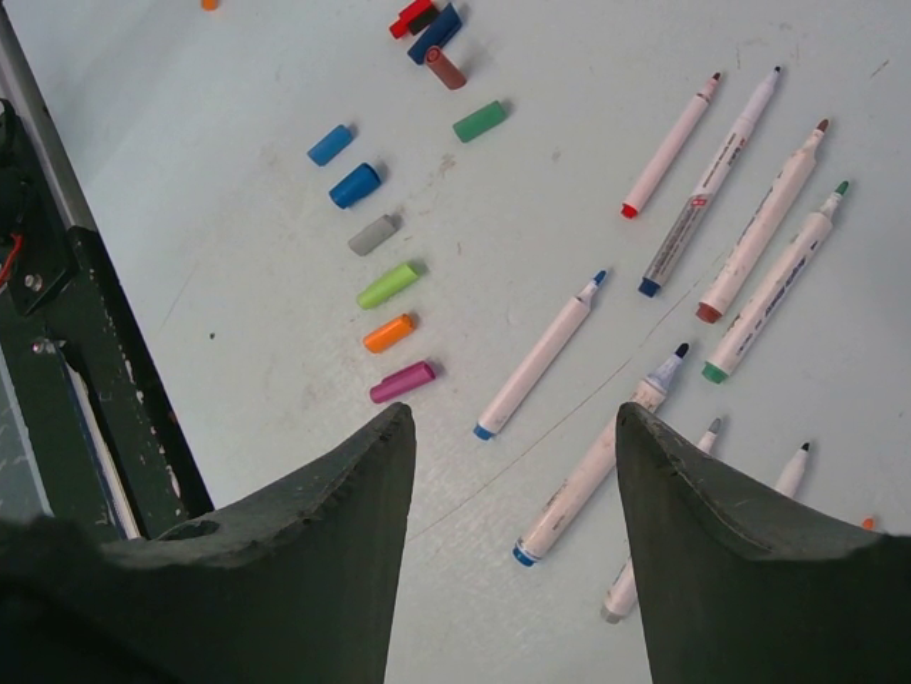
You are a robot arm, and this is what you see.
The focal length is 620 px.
The white plastic markers right of the gripper?
[A] Yes
[B] No
[A]
How far is the white plastic markers in front of your fingers, counting only the direction they point?
[A] 15 centimeters
[B] 7 centimeters
[A]
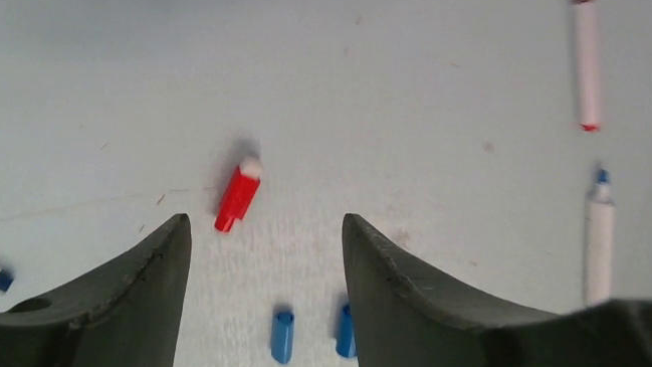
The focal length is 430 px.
The red pen cap right of the gripper?
[A] Yes
[B] No
[B]
How far is the red pen cap in front of your fingers, counting only the direction they point?
[A] 3 centimeters
[B] 7 centimeters
[C] 11 centimeters
[D] 4 centimeters
[D]
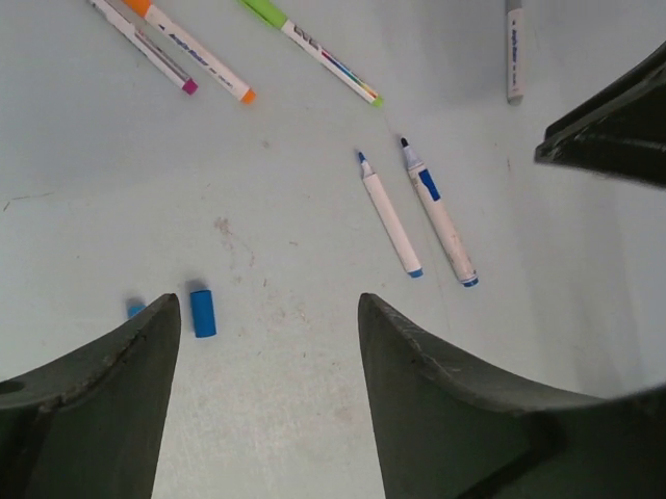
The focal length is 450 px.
The grey pen at pixel (514, 53) right of the gripper?
[A] Yes
[B] No
[A]
How far is the grey pen at pixel (514, 53) in front of your fingers, counting only the direction they point?
[A] 33 centimeters
[B] 22 centimeters
[A]
